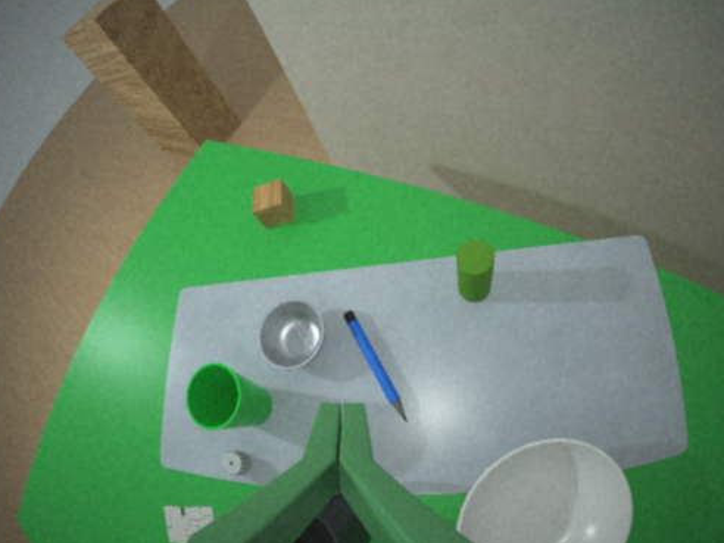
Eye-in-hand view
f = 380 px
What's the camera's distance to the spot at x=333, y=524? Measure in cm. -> 26.1 cm
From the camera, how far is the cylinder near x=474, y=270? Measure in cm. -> 34.5 cm
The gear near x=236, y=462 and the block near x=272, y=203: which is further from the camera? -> the block
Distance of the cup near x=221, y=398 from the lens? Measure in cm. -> 40.5 cm
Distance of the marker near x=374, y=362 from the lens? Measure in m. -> 0.401 m
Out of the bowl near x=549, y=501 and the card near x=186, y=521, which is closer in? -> the bowl
